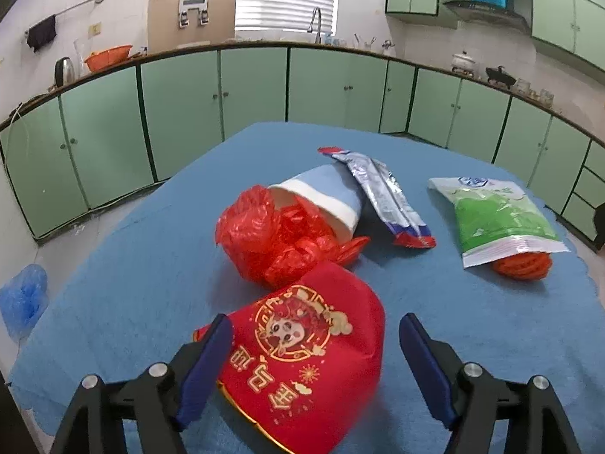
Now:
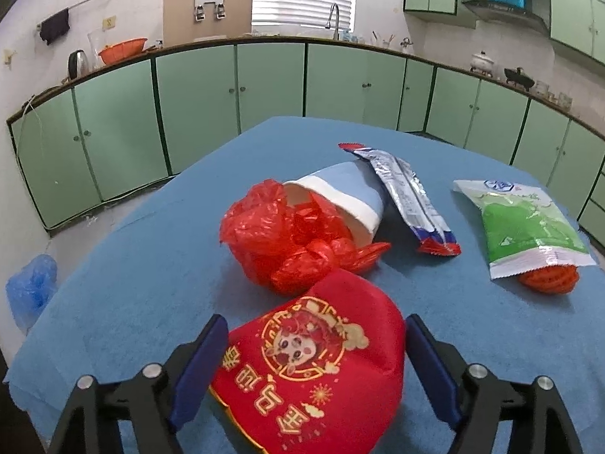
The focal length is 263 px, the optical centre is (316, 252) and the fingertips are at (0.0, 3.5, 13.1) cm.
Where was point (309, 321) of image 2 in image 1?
[298, 307]
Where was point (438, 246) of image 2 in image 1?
[412, 239]
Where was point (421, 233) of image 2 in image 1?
[396, 228]
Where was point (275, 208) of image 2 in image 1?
[264, 211]
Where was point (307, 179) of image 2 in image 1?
[289, 183]
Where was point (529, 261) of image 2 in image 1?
[500, 249]
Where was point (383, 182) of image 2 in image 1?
[360, 183]
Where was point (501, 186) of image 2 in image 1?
[475, 182]
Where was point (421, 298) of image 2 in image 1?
[396, 286]
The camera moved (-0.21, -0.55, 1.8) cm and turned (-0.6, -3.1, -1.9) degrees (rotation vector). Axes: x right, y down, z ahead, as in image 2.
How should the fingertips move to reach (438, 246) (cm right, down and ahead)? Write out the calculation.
Same point in image 1: (412, 239)
Lens distortion: too large to triangulate
Depth ≈ 18.1 cm
Right of the camera ≈ 9.0 cm
Down from the camera ≈ -0.5 cm
Offset = (right, down, depth) − fingertips = (9.0, -0.5, 18.1) − (0.0, 3.5, 13.1) = (9.0, -4.0, 5.0) cm
Between the fingers? no
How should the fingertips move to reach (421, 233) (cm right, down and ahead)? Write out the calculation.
Same point in image 1: (396, 228)
Lens distortion: too large to triangulate
Depth ≈ 17.3 cm
Right of the camera ≈ 7.3 cm
Down from the camera ≈ -1.3 cm
Offset = (right, down, depth) − fingertips = (7.3, -1.3, 17.3) − (0.0, 3.5, 13.1) = (7.3, -4.8, 4.2) cm
Between the fingers? no
